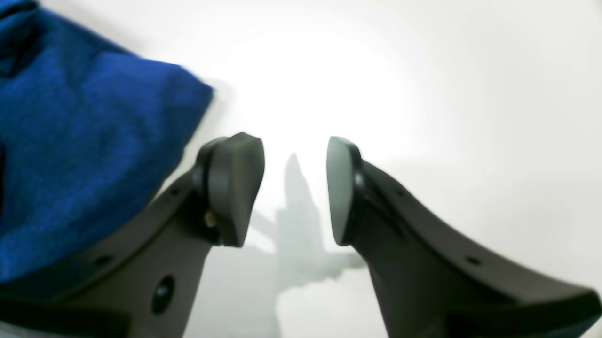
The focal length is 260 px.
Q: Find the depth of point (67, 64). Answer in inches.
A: 5.1 inches
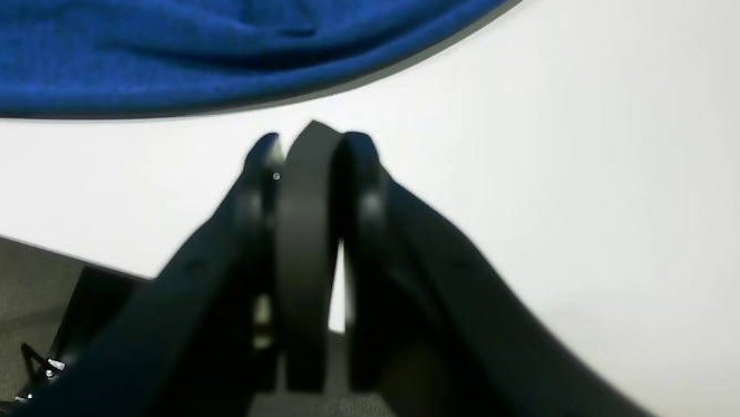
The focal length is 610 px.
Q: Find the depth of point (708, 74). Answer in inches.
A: 9.9 inches
